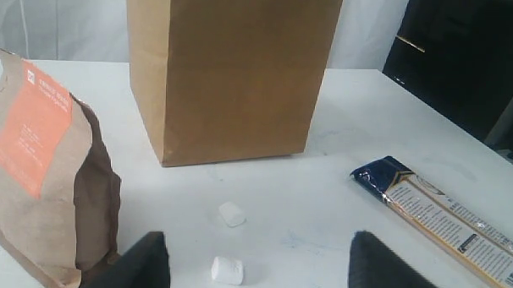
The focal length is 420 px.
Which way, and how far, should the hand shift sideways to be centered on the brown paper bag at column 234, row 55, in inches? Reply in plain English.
With respect to the gripper tips, the lateral displacement of the brown paper bag at column 234, row 55 is 1.0 in to the left.
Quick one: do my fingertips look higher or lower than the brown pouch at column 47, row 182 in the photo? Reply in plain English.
In the photo, the fingertips appear lower than the brown pouch at column 47, row 182.
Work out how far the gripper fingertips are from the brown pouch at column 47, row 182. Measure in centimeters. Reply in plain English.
From the fingertips, the distance to the brown pouch at column 47, row 182 comes to 23.2 cm.
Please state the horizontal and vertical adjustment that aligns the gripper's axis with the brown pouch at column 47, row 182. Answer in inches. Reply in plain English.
To center the brown pouch at column 47, row 182 on the tool axis, the gripper moves 5.8 in to the left and 2.1 in down.
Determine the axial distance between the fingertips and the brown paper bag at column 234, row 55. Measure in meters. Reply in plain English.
The axial distance from the jaws to the brown paper bag at column 234, row 55 is 0.379 m.
